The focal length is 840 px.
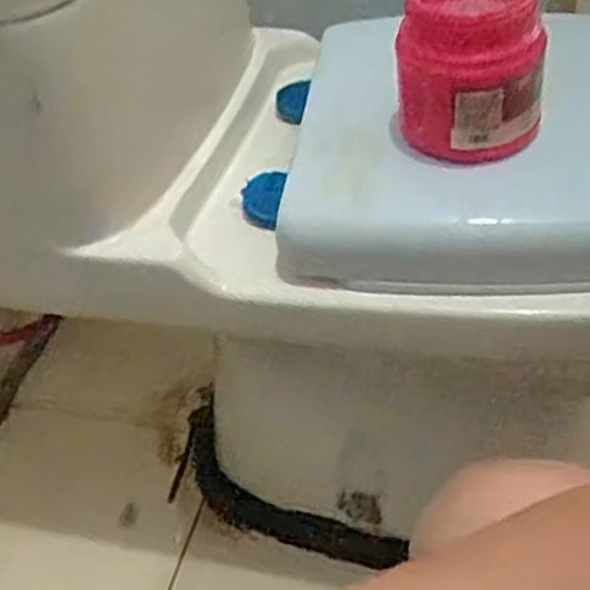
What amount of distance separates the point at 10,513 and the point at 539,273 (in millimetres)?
712

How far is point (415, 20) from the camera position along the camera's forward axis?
1.732 feet

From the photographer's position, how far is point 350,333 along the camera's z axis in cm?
60.6

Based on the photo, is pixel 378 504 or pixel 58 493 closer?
pixel 378 504

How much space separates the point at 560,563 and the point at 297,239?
29.4 cm

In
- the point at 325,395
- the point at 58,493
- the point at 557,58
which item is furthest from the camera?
the point at 58,493

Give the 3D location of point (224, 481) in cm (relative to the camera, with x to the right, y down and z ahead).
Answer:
(-7.9, 20.9, 94.2)

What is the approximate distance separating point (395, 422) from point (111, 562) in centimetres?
35.0

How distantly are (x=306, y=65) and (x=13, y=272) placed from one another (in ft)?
1.192

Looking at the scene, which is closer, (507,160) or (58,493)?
(507,160)

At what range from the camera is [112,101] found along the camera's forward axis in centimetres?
62.9

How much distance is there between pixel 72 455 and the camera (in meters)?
1.043

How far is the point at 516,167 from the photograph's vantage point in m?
0.606

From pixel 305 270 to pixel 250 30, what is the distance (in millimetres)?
390

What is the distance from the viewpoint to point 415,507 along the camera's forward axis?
862 mm

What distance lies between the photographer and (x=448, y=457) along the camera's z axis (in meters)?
0.841

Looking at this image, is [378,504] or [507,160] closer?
[507,160]

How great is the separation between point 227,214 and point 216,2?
29.3 centimetres

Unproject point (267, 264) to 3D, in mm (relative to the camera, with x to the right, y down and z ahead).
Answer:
(-20, -23, 629)

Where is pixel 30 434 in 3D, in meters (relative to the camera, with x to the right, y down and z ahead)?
(-0.328, 0.173, 1.049)

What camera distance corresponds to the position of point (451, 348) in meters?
0.607

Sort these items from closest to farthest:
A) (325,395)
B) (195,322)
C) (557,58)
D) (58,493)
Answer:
1. (557,58)
2. (195,322)
3. (325,395)
4. (58,493)

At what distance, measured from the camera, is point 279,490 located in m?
0.914
